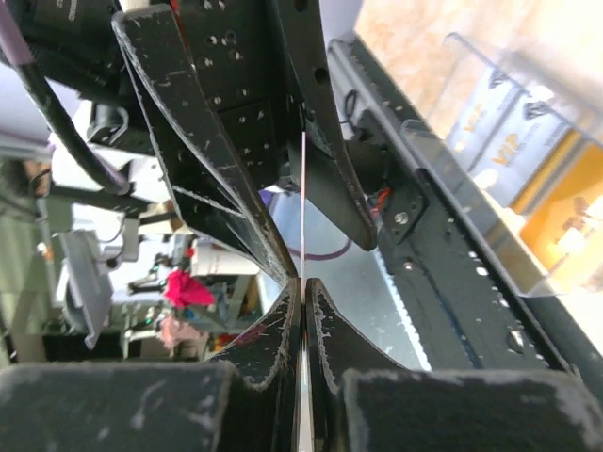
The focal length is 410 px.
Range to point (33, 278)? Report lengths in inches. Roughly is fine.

Depth: 170 inches.

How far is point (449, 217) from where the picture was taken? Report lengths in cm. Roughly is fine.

40 centimetres.

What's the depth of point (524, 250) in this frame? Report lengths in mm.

291 millimetres, roughly.

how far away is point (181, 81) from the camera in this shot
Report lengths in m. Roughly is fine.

It's about 0.16 metres away.

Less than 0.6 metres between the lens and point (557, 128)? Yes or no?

yes

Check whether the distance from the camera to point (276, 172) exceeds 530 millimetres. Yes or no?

no

